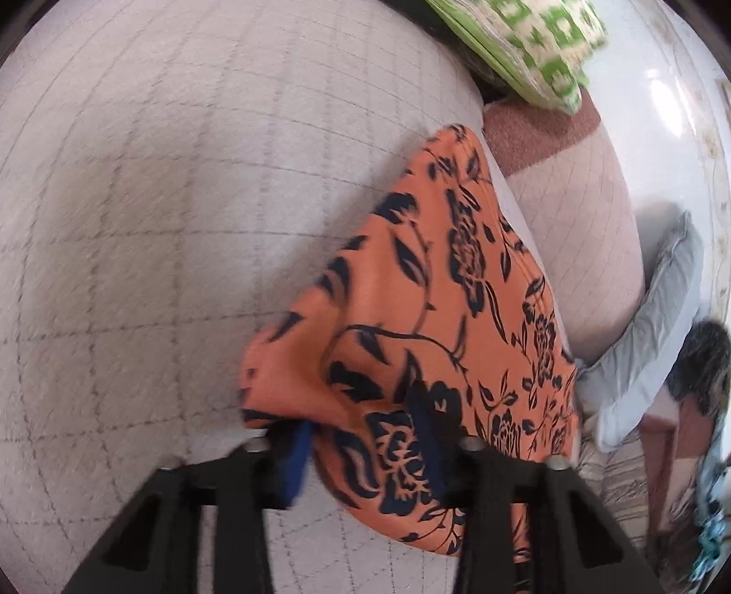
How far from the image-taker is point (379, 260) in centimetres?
12.5

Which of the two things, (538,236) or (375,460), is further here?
(538,236)

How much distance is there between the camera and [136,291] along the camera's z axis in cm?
8.8

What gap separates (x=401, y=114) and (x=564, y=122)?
310 mm

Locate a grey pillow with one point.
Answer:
(648, 339)

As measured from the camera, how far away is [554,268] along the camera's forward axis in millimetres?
452

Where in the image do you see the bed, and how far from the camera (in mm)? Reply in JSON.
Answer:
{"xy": [147, 224], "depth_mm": 93}

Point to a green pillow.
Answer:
(528, 38)

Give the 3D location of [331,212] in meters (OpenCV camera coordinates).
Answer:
(-0.018, -0.045, 0.149)

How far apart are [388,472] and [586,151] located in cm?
50.4

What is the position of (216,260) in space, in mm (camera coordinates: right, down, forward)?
(-62, -16, 111)

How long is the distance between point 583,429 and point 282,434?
0.720 metres

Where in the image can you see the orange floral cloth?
(437, 320)

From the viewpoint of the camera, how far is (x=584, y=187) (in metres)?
0.353

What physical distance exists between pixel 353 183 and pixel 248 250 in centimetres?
7.5

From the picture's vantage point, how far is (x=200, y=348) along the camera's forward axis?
0.102m

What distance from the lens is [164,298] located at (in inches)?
3.74

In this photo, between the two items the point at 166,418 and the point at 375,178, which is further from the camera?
the point at 375,178

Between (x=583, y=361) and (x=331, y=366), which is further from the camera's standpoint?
(x=583, y=361)

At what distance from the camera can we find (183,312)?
100 mm

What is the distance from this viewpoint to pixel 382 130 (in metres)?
0.188
